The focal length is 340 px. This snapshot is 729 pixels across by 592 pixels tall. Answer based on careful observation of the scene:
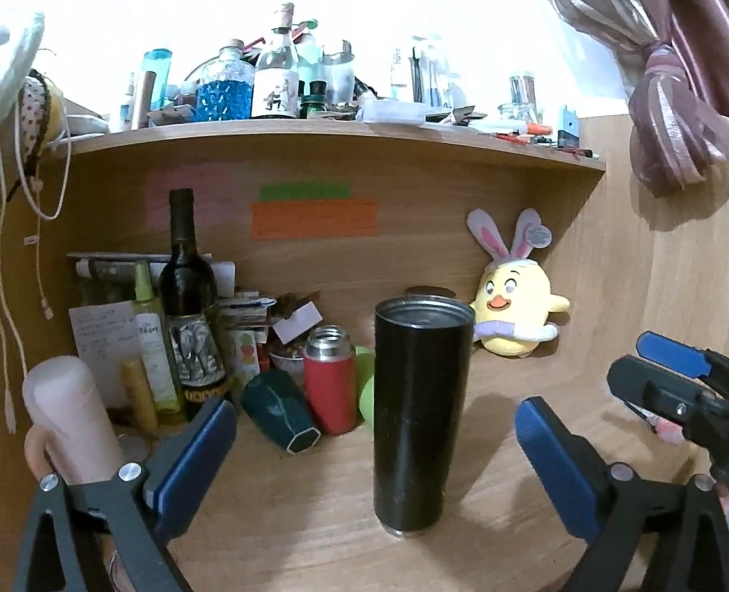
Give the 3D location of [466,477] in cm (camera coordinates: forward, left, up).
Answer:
(31.3, -10.8, -19.4)

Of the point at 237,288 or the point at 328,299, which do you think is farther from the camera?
the point at 328,299

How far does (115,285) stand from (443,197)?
0.549 meters

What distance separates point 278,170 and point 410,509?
1.603 ft

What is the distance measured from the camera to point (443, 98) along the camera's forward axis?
0.504 metres

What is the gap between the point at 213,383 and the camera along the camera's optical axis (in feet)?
1.187

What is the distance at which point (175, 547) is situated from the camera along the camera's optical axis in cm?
20.6

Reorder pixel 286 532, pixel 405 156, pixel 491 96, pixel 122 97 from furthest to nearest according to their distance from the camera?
pixel 491 96, pixel 405 156, pixel 122 97, pixel 286 532

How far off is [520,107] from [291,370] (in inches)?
22.16

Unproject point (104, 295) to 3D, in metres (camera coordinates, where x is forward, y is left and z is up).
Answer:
(0.351, 0.345, 0.004)

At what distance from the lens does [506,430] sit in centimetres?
38.6

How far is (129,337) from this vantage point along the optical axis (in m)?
0.345

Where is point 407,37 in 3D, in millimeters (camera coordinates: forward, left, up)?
(444, -67, 434)

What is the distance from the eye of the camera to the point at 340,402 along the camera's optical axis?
37.7 centimetres

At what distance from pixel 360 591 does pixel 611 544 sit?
0.241 metres

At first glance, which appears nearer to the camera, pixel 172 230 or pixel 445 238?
pixel 172 230

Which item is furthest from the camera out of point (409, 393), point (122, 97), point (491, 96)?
point (491, 96)

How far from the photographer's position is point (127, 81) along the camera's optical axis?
0.275 meters

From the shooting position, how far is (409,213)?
584mm

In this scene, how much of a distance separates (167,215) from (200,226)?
6.3cm

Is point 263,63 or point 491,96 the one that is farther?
point 491,96

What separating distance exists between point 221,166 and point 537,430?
0.532 m

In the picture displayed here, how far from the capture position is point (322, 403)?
374 mm
